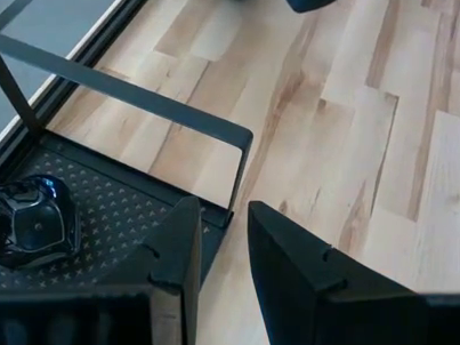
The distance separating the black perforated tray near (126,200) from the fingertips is 11.0 inches.
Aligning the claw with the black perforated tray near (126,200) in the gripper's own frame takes 3.1 inches left and 4.7 inches down.
